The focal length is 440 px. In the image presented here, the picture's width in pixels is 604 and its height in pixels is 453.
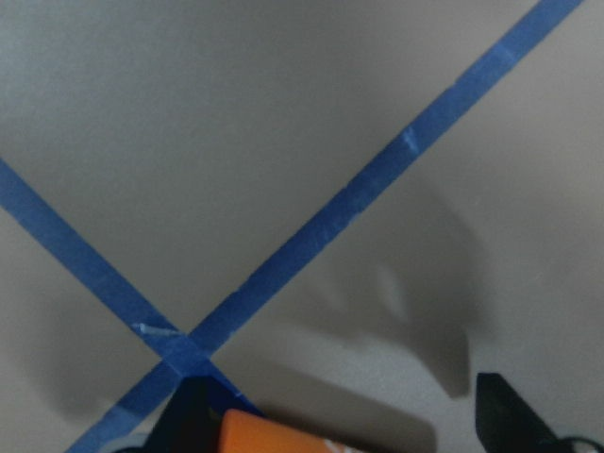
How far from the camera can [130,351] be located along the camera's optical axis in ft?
0.473

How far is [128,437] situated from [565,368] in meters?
0.160

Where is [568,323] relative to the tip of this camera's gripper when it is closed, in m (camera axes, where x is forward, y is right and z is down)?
(0.002, 0.086, -0.022)

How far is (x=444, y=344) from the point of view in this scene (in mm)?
157

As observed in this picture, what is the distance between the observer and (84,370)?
0.469 feet

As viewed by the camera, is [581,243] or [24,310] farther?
[581,243]

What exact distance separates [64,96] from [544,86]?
0.524 feet

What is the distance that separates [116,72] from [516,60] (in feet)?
0.436

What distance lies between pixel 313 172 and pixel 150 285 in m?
0.065

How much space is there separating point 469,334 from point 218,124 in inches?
4.53

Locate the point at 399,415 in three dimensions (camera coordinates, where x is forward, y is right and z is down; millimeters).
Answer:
(158, 34, 69)

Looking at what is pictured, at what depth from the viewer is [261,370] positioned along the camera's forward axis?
150 millimetres

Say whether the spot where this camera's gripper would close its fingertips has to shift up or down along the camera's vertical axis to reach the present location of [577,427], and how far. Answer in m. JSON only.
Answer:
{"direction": "down", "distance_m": 0.020}

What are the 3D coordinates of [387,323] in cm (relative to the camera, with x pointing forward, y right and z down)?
(15.4, 2.9, 3.4)

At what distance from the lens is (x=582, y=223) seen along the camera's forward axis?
0.523 ft

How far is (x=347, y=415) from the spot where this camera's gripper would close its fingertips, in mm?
11

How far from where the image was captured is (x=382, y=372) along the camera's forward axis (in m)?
0.155

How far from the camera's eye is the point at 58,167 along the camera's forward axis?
0.451ft

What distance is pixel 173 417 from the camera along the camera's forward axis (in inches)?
4.69

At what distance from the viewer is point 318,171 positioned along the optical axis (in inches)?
5.74

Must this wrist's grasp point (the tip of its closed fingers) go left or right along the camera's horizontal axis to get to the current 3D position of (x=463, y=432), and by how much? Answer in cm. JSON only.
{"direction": "right", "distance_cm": 4.7}

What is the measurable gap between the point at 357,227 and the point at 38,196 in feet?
0.338

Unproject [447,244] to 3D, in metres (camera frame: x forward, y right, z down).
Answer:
(0.154, 0.050, 0.007)
